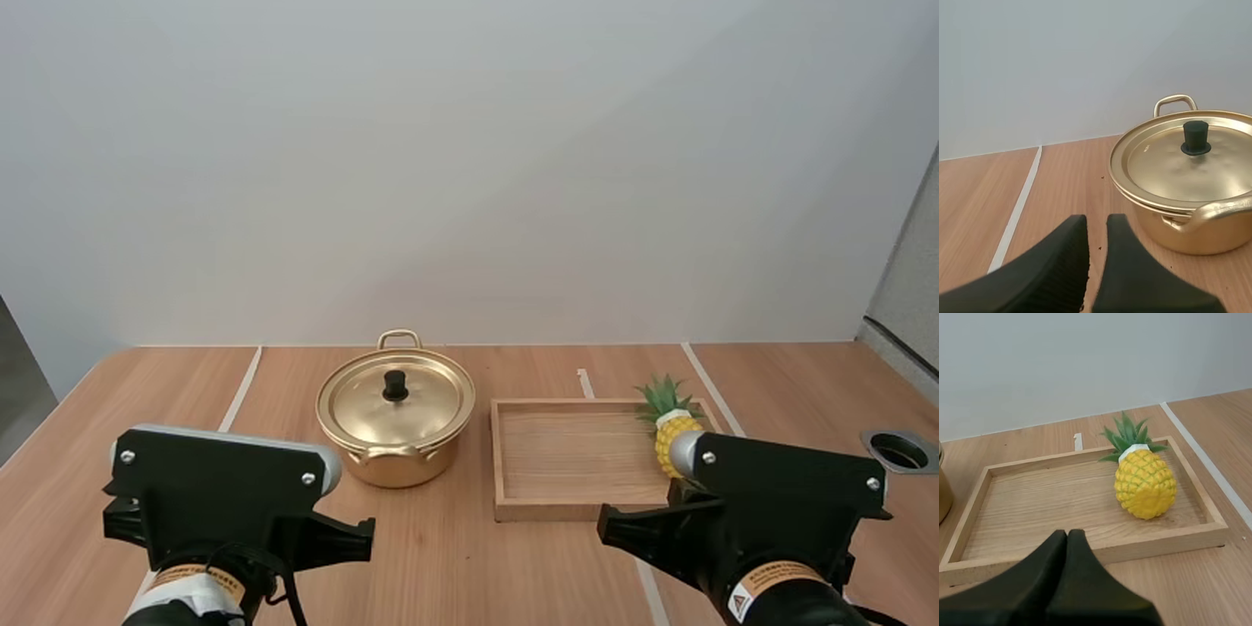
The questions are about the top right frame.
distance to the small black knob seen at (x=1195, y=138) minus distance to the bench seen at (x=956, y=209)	-15 centimeters
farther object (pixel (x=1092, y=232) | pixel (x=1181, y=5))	Pixel (x=1181, y=5)
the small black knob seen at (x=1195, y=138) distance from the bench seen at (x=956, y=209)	32 centimeters
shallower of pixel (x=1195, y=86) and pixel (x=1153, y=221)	Pixel (x=1153, y=221)
